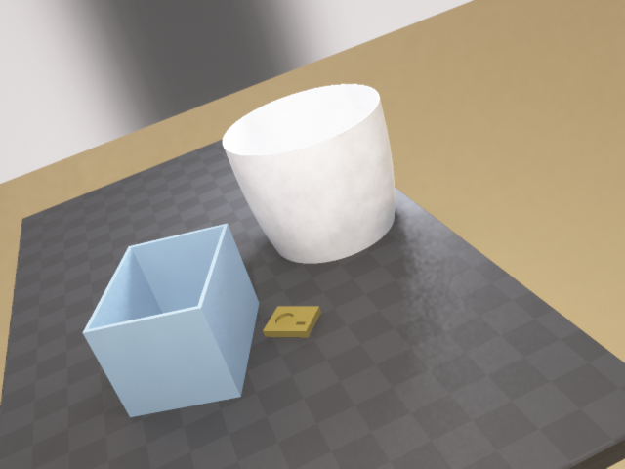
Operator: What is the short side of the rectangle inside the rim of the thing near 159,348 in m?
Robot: 0.141
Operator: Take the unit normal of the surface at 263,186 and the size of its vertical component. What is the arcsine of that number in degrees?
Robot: 2
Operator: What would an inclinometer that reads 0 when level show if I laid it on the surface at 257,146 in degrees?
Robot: 88
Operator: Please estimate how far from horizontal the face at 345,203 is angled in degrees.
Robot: 85
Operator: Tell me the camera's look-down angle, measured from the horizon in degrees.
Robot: 28
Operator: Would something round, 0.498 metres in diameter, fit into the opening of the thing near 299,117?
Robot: no
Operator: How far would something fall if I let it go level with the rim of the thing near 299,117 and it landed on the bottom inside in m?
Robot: 0.199
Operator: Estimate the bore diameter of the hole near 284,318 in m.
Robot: 0.027
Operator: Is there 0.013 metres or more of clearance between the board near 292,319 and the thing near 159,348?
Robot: yes
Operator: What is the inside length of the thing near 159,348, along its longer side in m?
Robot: 0.189
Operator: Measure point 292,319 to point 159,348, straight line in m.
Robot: 0.207
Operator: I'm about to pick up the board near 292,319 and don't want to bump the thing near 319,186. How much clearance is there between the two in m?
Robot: 0.116
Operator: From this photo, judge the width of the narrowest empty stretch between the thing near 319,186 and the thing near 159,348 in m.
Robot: 0.085
